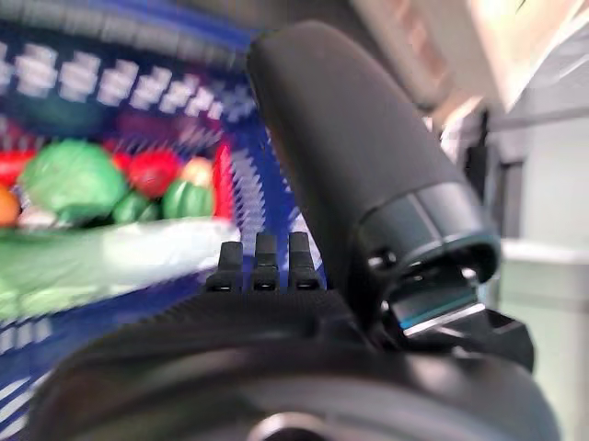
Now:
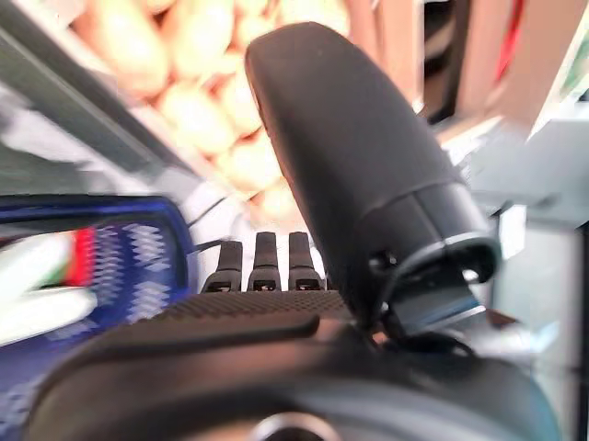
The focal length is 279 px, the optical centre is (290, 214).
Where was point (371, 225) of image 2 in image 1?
on the gripper
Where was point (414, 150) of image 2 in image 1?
on the gripper
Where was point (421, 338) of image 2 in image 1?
on the gripper
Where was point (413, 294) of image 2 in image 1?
on the gripper
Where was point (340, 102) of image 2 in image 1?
moved
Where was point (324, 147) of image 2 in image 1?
on the gripper
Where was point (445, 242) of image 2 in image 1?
on the gripper
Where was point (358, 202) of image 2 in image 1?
on the gripper
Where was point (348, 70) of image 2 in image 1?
moved
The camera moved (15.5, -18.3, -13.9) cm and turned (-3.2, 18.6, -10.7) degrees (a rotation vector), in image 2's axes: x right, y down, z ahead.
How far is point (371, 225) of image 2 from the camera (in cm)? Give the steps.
In image 1: it moves with the camera, so can't triangulate
Depth ≈ 5.3 cm
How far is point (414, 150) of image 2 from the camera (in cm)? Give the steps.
In image 1: it moves with the camera, so can't triangulate
Depth ≈ 5.7 cm
